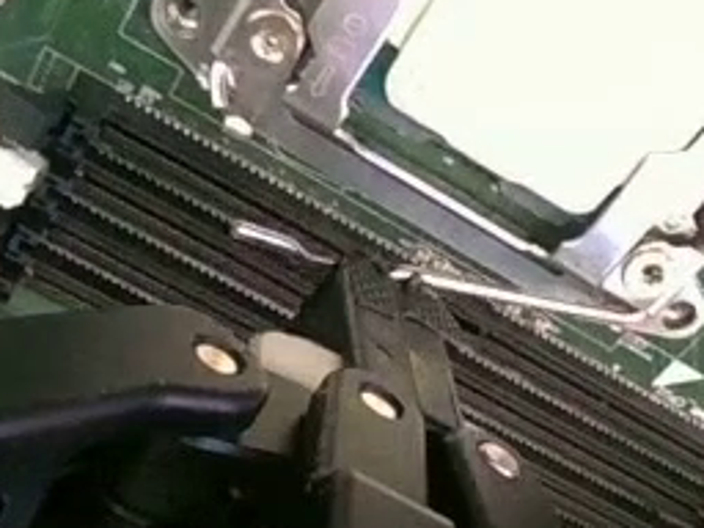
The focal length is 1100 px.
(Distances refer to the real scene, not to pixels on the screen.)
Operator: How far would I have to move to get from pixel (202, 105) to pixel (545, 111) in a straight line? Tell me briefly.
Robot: Straight-line distance, pixel (202, 105) to pixel (545, 111): 2.0 inches.
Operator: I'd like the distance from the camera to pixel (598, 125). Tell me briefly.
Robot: The depth of pixel (598, 125) is 6.4 inches.
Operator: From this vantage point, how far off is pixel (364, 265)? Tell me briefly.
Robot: The distance from the camera to pixel (364, 265) is 6.1 inches.
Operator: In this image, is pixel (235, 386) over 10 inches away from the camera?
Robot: no
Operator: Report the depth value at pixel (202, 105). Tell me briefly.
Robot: The camera sees pixel (202, 105) at a depth of 6.7 inches.
